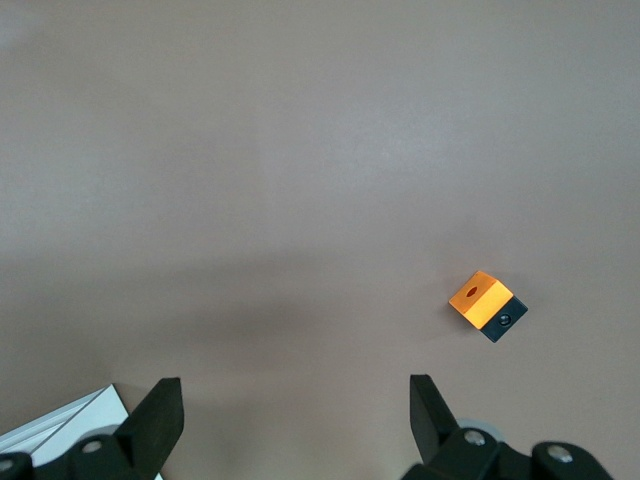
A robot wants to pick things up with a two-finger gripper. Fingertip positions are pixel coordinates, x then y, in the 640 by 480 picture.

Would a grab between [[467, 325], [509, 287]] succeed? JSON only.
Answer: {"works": true}

